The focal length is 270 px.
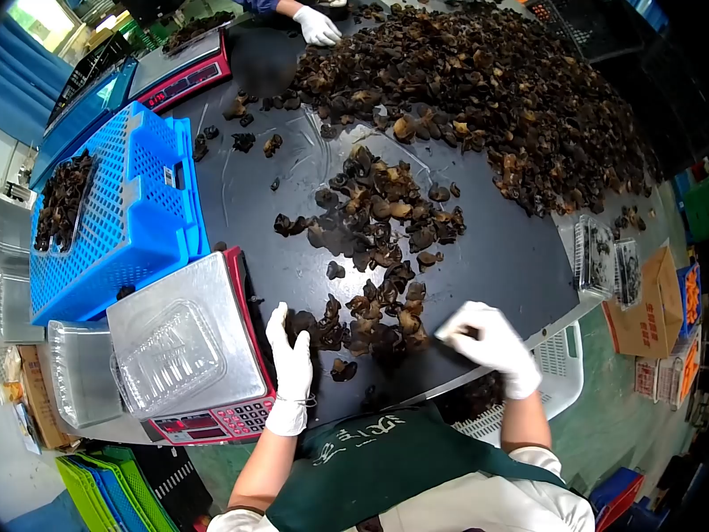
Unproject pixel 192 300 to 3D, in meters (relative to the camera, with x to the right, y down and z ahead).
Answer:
(-0.237, 0.051, 0.348)

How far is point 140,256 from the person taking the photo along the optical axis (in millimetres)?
357

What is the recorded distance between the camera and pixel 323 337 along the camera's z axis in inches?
16.64

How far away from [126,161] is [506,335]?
0.651 m

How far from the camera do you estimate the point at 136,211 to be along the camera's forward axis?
12.50 inches

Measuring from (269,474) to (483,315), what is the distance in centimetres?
35.7

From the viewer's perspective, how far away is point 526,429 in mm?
267

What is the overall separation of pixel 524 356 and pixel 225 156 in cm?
63.7

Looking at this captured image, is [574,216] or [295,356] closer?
[295,356]

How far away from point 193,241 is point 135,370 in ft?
0.870

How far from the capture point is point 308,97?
0.504 metres

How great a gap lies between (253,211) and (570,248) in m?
0.660

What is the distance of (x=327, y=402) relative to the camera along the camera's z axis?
0.422 m

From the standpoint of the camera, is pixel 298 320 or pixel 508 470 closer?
pixel 508 470

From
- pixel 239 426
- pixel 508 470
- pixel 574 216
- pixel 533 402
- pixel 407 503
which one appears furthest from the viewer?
pixel 574 216

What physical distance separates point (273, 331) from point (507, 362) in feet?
1.051

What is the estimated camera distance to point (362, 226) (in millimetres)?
434

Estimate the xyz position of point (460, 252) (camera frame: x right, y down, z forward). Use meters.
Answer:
(0.189, -0.024, 0.458)

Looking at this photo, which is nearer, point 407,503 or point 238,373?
point 407,503

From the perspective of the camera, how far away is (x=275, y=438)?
0.301 m

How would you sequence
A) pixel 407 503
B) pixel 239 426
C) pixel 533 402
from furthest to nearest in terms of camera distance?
pixel 239 426 → pixel 533 402 → pixel 407 503

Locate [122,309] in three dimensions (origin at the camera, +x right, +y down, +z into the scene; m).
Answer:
(-0.405, 0.076, 0.345)

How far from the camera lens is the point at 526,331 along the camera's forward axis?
0.431 m
